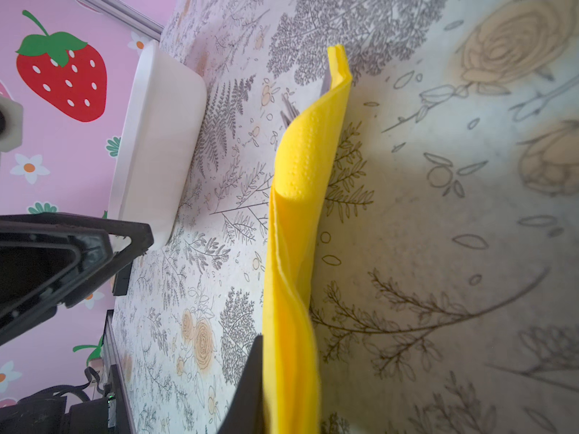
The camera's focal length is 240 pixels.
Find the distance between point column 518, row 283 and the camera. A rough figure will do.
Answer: 0.08 m
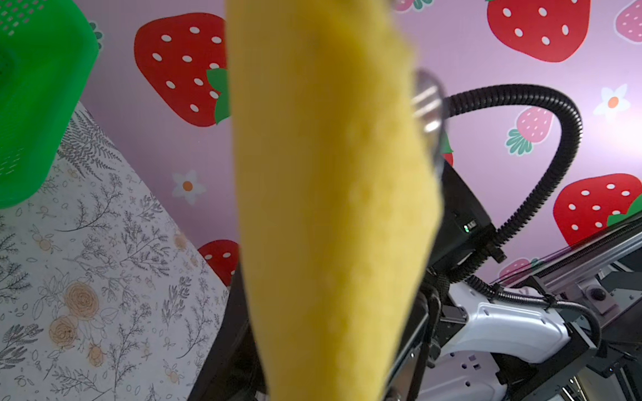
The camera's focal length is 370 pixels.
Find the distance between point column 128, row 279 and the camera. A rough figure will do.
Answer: 0.47 m
